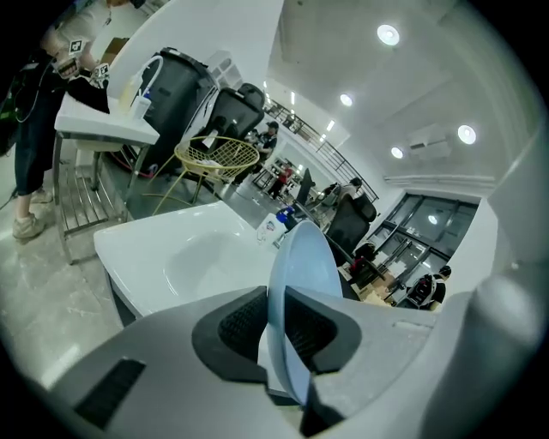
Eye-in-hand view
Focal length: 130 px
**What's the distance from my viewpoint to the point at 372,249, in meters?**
About 3.803 m from the camera.

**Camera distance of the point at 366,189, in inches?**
That's 200.2 in.

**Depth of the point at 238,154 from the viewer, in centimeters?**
About 93.7 cm.

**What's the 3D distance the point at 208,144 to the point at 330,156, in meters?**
About 5.714 m.

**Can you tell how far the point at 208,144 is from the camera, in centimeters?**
Its depth is about 93.6 cm.

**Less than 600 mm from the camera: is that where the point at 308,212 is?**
No.

